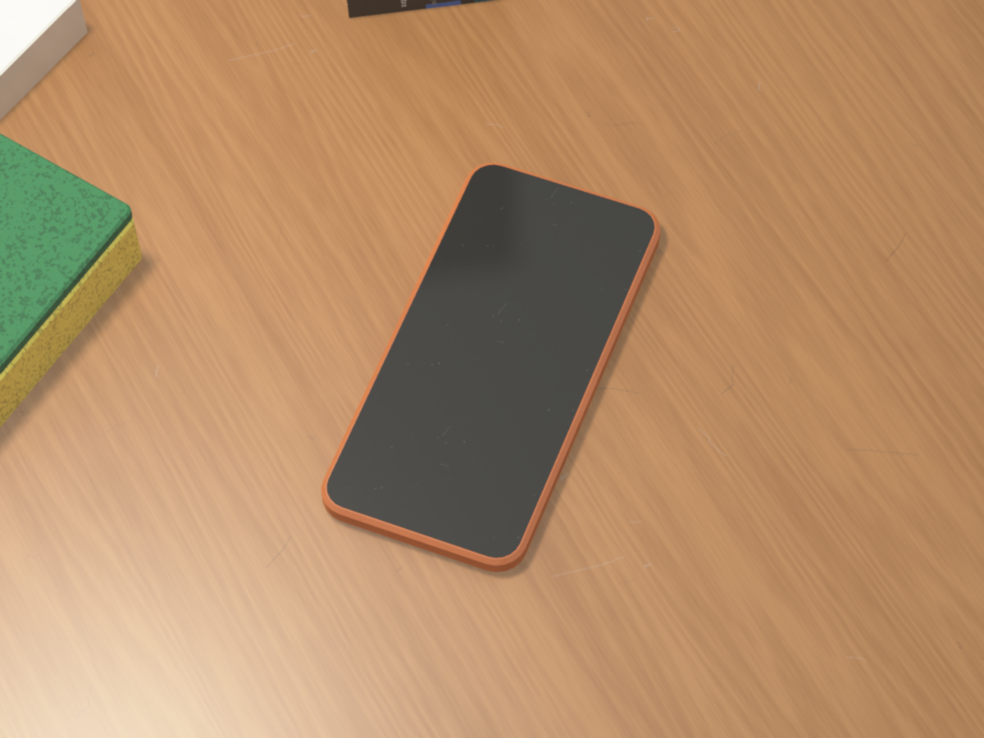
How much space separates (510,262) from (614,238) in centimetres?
3.8

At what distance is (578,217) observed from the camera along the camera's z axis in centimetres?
104.8

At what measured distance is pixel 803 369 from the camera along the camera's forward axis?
102.4cm

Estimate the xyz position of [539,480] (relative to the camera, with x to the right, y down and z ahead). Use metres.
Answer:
(0.016, 0.038, 0.995)

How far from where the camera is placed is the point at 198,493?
1.005 meters

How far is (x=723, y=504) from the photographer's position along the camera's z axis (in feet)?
3.273

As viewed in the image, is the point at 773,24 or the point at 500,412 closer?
the point at 500,412

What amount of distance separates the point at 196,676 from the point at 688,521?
173 millimetres

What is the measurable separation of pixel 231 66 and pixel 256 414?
0.150m

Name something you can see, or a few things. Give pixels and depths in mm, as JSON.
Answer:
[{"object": "phone", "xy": [492, 367], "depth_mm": 1018}]

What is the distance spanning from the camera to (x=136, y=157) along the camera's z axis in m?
1.077

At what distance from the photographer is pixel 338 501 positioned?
0.993 m

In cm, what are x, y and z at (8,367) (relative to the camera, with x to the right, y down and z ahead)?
(-16.5, 0.0, 100.3)

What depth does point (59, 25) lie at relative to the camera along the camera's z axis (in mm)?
1085

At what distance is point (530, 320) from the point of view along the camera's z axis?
3.370ft

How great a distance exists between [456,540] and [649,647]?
74mm

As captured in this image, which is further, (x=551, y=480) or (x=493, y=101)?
(x=493, y=101)
